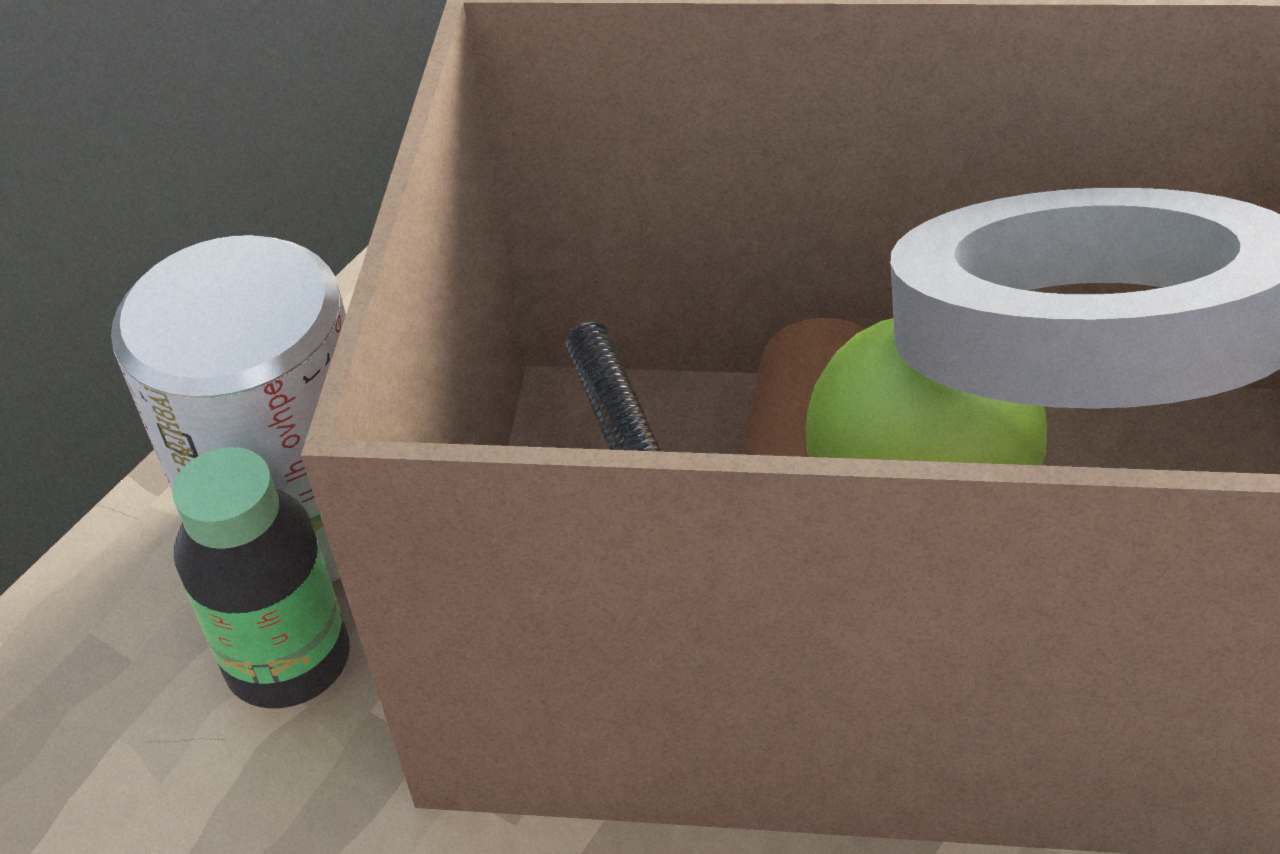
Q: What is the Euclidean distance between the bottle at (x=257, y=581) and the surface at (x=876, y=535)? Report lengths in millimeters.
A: The bottle at (x=257, y=581) and the surface at (x=876, y=535) are 209 millimeters apart.
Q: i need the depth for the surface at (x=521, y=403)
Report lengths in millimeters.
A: From the lens, the surface at (x=521, y=403) is about 674 millimeters away.
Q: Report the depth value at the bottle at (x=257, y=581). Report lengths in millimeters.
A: Along the camera's viewing axis, the bottle at (x=257, y=581) is 544 millimeters out.
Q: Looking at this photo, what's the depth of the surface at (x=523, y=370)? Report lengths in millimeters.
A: From where the picture was taken, the surface at (x=523, y=370) is about 683 millimeters away.
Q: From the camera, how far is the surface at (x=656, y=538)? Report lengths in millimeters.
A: The z-distance from the camera to the surface at (x=656, y=538) is 445 millimeters.
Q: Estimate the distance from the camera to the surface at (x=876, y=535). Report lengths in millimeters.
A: In camera coordinates, the surface at (x=876, y=535) has a depth of 434 millimeters.
